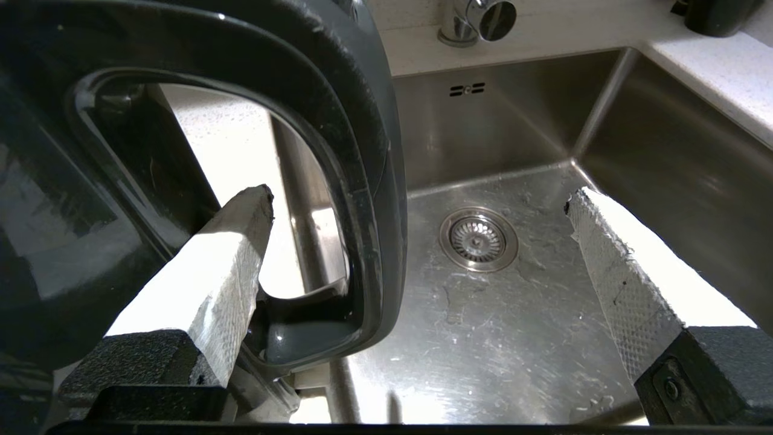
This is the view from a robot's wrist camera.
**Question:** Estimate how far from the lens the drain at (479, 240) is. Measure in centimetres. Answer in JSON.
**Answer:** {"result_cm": 59.2}

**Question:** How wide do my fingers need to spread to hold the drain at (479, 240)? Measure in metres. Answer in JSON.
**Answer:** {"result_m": 0.117}

